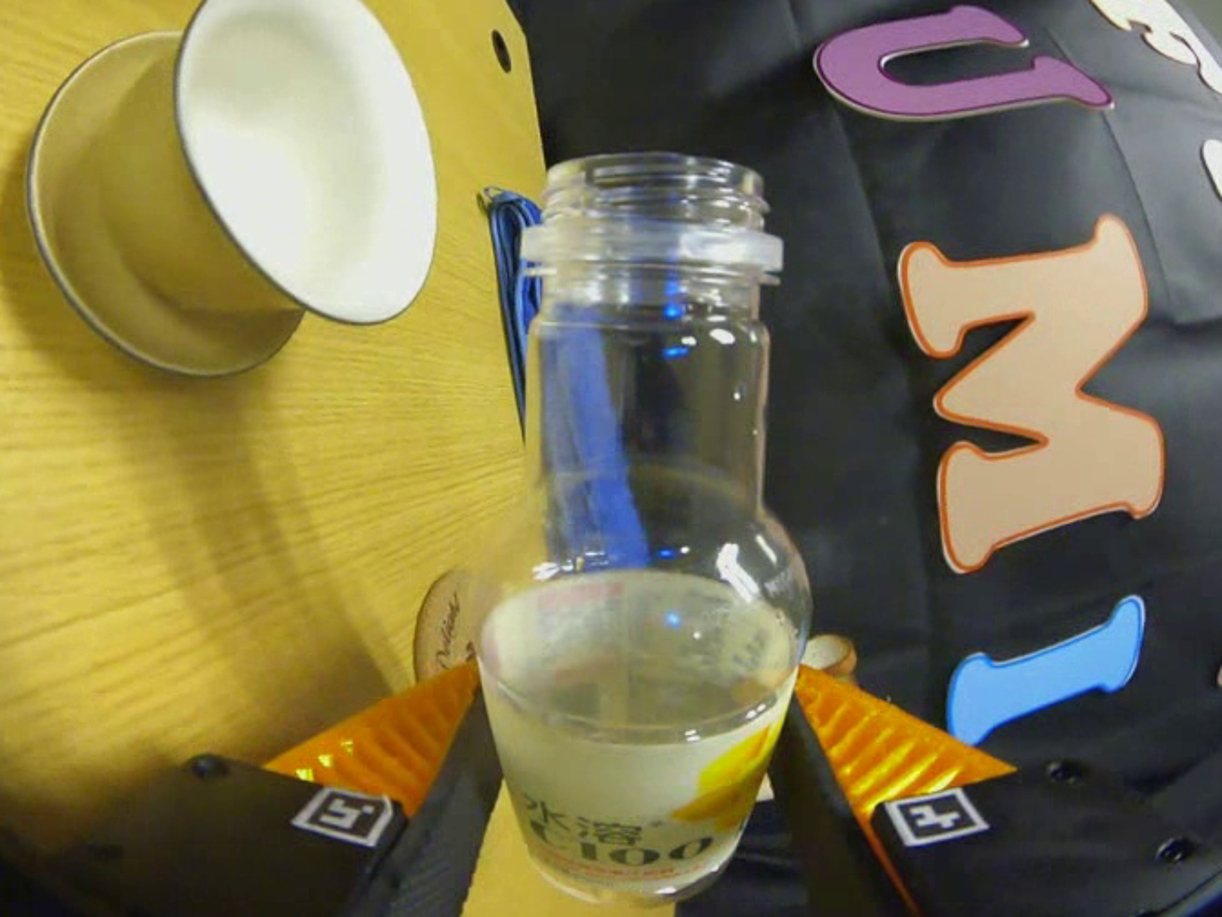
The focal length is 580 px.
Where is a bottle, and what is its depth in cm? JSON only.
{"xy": [639, 572], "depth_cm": 8.2}
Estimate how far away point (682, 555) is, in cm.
8.4
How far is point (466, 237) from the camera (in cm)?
35.9
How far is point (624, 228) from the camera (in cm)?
7.6
